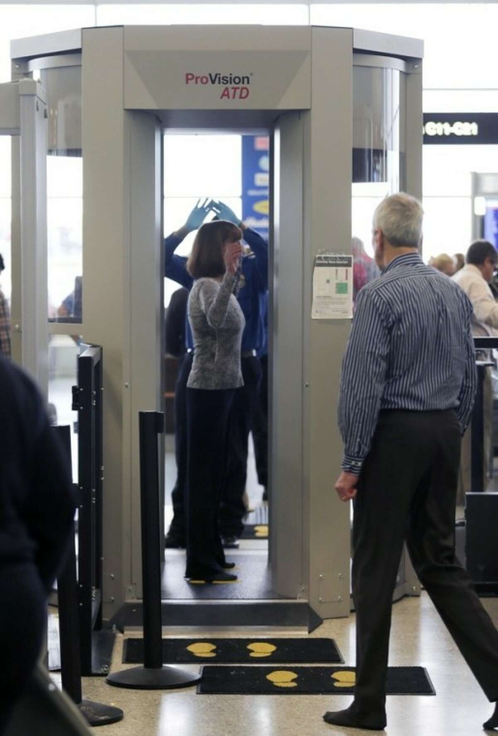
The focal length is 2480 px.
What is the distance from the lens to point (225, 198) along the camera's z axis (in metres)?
12.3

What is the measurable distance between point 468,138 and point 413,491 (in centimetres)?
956

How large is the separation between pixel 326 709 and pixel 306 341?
2.44 metres

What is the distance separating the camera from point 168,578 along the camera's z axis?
1105 cm

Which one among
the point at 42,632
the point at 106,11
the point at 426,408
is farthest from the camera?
the point at 106,11

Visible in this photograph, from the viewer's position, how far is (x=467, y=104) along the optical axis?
2223 cm

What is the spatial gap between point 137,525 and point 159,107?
1726 millimetres

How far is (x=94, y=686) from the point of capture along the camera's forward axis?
8.54 m

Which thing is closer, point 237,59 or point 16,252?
point 16,252

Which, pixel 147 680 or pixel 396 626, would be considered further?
pixel 396 626

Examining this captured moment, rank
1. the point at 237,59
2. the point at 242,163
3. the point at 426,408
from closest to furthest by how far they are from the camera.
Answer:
the point at 426,408 < the point at 237,59 < the point at 242,163

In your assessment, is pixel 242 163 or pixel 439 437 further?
pixel 242 163

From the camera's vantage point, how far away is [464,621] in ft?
24.5

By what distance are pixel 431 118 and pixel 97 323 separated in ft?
23.2

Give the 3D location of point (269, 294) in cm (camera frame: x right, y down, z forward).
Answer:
(9, -33, 1105)

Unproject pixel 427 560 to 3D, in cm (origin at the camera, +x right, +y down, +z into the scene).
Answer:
(54, 58, 755)

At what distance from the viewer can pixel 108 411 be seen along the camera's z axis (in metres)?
10.1

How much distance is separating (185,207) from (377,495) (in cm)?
451

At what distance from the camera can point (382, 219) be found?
7703mm

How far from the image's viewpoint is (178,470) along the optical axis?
12.5 m

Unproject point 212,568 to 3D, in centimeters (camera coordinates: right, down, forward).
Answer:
(-16, 89, 1096)

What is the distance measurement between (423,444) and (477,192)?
16848 mm

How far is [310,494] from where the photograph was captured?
33.6 ft
